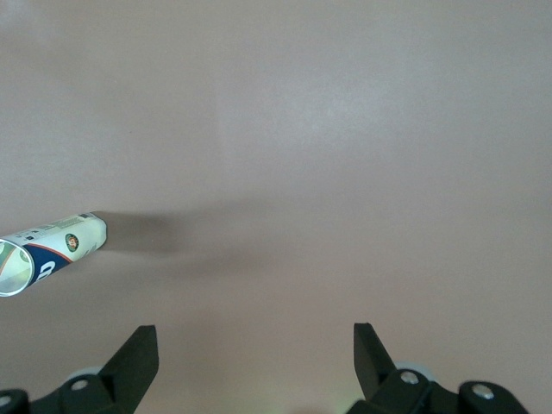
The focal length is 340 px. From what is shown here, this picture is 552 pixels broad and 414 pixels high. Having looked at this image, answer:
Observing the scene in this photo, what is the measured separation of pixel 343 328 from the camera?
26.04 inches

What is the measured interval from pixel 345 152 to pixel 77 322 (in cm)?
61.9

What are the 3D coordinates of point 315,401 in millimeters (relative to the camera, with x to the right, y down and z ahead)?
(78, 403, 692)

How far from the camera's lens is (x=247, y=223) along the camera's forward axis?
0.623 meters

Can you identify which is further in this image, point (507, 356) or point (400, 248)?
point (507, 356)

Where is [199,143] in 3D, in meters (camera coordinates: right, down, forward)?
(-0.140, -0.116, 0.597)

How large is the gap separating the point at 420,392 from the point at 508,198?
25.56 inches

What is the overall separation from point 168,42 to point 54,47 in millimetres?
196

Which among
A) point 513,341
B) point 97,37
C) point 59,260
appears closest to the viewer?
point 59,260

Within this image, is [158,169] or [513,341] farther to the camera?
[513,341]

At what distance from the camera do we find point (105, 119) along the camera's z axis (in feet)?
1.931

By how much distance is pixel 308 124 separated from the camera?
23.26 inches

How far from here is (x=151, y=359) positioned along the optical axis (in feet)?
0.472

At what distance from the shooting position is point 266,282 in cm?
64.4

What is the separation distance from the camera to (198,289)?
646 millimetres

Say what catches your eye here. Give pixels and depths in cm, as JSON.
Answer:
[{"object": "can", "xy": [54, 248], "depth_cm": 46.8}]

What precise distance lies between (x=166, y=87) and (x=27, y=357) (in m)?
0.611

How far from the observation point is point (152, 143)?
1.957ft
